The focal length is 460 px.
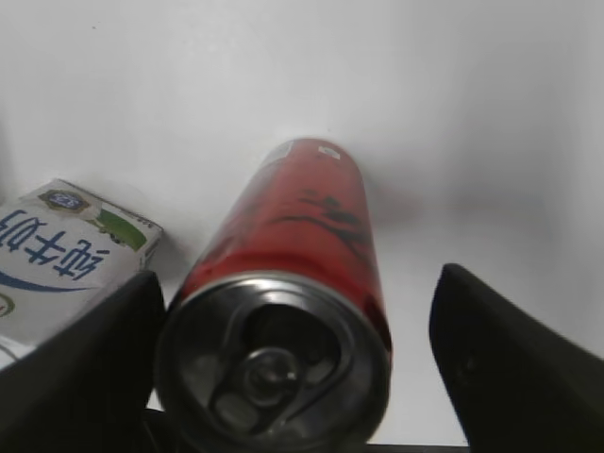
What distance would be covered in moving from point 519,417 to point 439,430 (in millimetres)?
210

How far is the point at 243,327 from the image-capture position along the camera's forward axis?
0.325ft

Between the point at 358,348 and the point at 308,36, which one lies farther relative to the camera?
the point at 308,36

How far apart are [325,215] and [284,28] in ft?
0.396

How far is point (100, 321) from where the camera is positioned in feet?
0.298

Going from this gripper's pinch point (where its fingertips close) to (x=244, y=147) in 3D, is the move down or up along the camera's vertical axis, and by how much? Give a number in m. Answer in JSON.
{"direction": "up", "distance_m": 0.056}

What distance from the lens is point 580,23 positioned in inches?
7.91

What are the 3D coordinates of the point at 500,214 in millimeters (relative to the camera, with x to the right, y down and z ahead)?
(96, 3, 227)

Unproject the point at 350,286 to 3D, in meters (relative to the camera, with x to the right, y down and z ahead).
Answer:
(0.010, 0.017, 0.100)

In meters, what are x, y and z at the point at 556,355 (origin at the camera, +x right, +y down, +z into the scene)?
(0.043, 0.025, 0.080)

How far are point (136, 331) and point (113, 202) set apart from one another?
0.525 ft

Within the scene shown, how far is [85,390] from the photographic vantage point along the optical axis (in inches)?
3.09

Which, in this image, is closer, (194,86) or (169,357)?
(169,357)

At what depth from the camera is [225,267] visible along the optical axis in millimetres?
99

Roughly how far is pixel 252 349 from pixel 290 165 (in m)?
0.088

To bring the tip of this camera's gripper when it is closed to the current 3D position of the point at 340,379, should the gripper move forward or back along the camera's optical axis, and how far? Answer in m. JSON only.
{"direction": "back", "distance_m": 0.020}

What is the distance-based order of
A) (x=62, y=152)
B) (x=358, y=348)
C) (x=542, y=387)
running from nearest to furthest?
(x=542, y=387)
(x=358, y=348)
(x=62, y=152)

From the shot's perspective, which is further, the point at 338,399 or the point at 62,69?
the point at 62,69

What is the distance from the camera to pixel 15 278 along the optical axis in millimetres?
176

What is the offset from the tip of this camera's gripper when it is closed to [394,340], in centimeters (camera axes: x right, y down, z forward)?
(5.0, 4.6, 13.0)

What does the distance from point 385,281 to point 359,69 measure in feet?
0.353

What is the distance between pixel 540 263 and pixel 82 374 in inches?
8.61

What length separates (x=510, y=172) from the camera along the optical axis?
221mm

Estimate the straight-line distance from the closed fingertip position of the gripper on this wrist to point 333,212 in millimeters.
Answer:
29

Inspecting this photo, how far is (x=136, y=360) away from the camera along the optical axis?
4.00 inches

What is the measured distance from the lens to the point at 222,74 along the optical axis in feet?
0.724

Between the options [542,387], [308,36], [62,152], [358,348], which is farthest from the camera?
[62,152]
